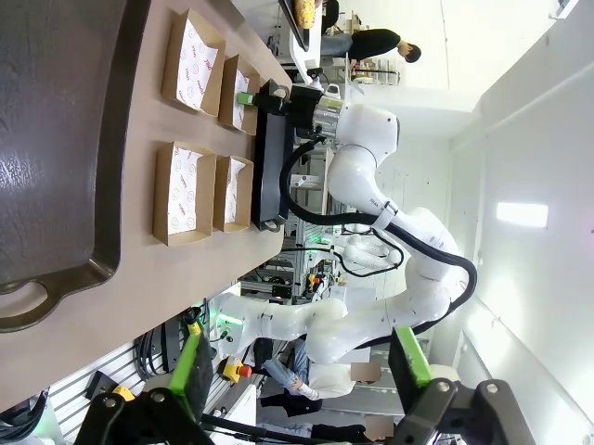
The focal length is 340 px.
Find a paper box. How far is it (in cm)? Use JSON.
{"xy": [238, 210], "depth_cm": 73.3}
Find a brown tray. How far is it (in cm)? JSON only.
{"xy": [69, 51], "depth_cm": 24.6}
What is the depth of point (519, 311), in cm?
271.0
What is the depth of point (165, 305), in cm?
48.0
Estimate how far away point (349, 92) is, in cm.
409.0
